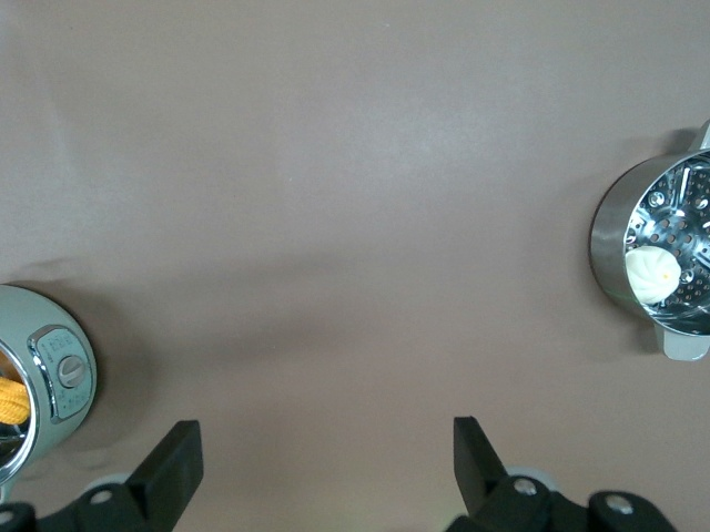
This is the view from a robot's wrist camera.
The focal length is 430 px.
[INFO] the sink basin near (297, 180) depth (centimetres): Sink basin not visible.
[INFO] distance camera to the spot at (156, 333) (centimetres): 61.8
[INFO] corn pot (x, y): (44, 382)
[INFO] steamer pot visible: Yes.
